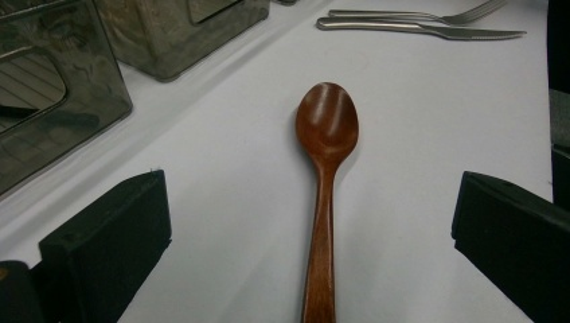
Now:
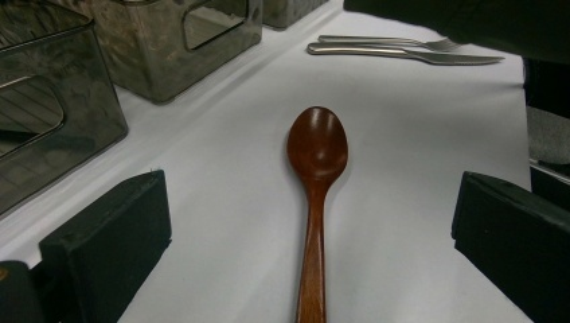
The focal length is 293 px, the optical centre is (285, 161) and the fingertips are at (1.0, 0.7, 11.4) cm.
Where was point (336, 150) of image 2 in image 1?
[346, 128]
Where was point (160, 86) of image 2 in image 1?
[165, 62]
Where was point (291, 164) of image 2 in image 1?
[299, 142]
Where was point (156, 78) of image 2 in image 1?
[160, 54]
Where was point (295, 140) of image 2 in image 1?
[303, 117]
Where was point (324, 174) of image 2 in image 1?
[334, 151]
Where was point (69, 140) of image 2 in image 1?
[72, 117]
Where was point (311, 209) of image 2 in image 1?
[320, 187]
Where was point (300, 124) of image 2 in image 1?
[309, 101]
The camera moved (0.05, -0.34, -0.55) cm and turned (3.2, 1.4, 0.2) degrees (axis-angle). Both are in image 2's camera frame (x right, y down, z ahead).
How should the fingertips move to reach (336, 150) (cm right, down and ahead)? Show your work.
Same point in image 1: (346, 128)
Lens distortion: small
Corrected for the turn = (346, 128) rotated by (-3.2, -1.4, -0.2) degrees = (338, 144)
Shift in y = 144 - 150 = -6 px, too small to triangulate
Depth ~ 19.4 cm
Right of the camera = (x - centre x) * depth / focal length = (336 - 285) * 19.4 / 293 = 3.4 cm
Down from the camera = (y - centre y) * depth / focal length = (150 - 161) * 19.4 / 293 = -0.7 cm
Offset = (right, down, depth) - fingertips = (3.4, -0.7, 19.4) - (1.0, 0.7, 11.4) = (2.4, -1.4, 8.0) cm
Between the fingers? no
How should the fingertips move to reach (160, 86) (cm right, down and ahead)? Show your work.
Same point in image 1: (165, 62)
Lens distortion: small
Corrected for the turn = (165, 62) rotated by (-3.2, -1.4, -0.2) degrees = (158, 79)
Shift in y = 79 - 86 = -7 px, too small to triangulate
Depth ~ 22.0 cm
Right of the camera = (x - centre x) * depth / focal length = (160 - 285) * 22.0 / 293 = -9.4 cm
Down from the camera = (y - centre y) * depth / focal length = (86 - 161) * 22.0 / 293 = -5.6 cm
Offset = (right, down, depth) - fingertips = (-9.4, -5.6, 22.0) - (1.0, 0.7, 11.4) = (-10.4, -6.3, 10.6) cm
Between the fingers? no
